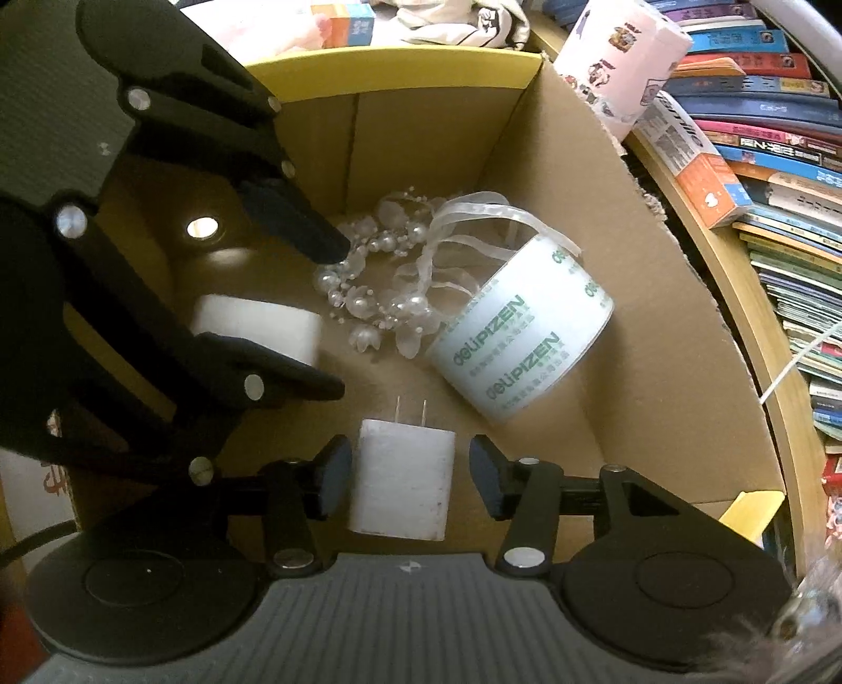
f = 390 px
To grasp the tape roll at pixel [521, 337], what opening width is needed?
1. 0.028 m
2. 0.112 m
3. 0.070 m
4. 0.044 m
4. 0.044 m

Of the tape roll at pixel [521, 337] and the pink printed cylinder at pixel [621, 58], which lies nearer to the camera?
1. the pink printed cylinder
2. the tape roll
2. the tape roll

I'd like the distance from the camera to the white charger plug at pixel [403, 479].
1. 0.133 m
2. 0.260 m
1. 0.133 m

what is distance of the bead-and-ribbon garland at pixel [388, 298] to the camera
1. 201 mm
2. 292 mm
1. 201 mm

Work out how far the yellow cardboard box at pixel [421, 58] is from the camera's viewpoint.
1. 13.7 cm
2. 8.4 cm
1. 13.7 cm

